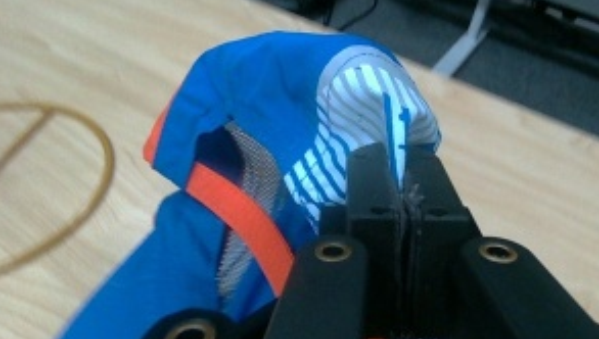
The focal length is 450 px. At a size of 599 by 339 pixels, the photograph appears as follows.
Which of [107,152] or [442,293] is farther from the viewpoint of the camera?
[107,152]

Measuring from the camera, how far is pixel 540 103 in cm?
141.0

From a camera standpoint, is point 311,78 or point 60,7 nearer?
point 311,78

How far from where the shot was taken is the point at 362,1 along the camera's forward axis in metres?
1.830

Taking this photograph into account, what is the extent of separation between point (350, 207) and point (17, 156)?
0.328 metres

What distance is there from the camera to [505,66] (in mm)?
1551

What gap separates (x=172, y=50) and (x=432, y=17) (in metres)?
1.570

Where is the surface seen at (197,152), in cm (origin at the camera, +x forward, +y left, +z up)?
(16.8, 3.7, 0.6)

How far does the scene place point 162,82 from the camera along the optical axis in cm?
40.2

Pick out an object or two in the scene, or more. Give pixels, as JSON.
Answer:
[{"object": "blue fabric cap", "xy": [219, 256]}]

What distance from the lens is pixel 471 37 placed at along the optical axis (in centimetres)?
159.2

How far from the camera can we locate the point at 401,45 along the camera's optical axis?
1.606 metres

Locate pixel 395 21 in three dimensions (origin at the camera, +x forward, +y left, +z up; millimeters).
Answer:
(1730, -385, 590)

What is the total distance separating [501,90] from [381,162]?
1.525 metres

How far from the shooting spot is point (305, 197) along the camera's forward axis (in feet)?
0.451

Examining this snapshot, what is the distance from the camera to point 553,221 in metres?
0.314

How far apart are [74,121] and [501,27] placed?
5.902ft
